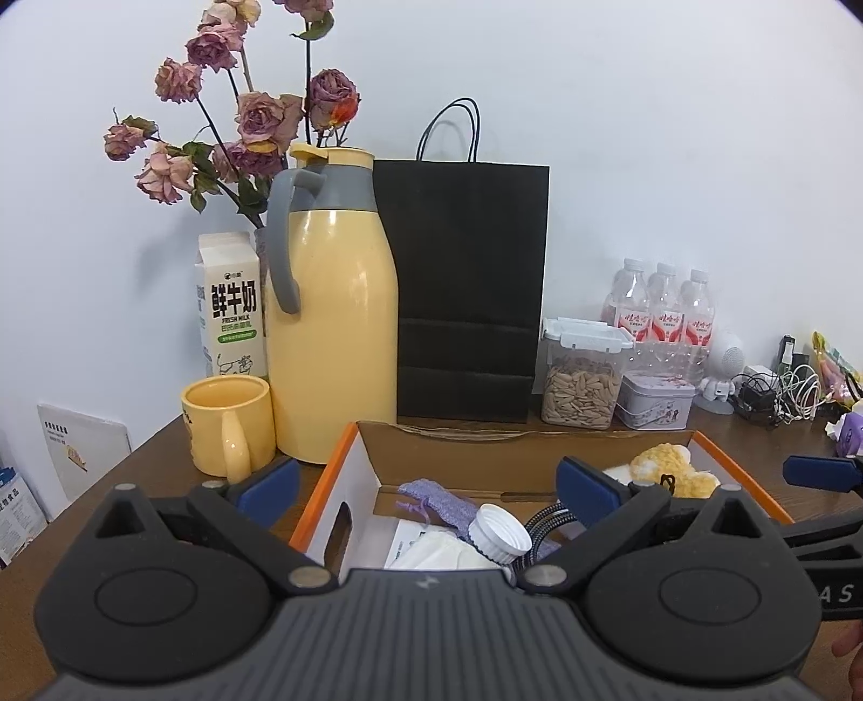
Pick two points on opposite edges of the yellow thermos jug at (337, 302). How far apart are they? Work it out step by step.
Physical size ≈ 13.4 cm
Edge pixels: (264, 302), (398, 302)
Apparent size = 398 - 264 = 134 px
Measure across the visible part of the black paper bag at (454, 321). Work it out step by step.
Physical size ≈ 32.8 cm
Edge pixels: (450, 419), (461, 162)
Apparent size = √((461 - 450)² + (419 - 162)²) = 257 px
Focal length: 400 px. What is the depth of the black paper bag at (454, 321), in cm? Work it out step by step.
Distance = focal length × physical size / apparent size = 400 × 32.8 / 257 = 51.1 cm
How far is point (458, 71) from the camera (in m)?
0.495
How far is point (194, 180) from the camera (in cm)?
39.8
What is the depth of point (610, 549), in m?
0.065
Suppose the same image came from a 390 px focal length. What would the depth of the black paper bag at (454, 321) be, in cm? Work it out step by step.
Distance = focal length × physical size / apparent size = 390 × 32.8 / 257 = 49.8 cm
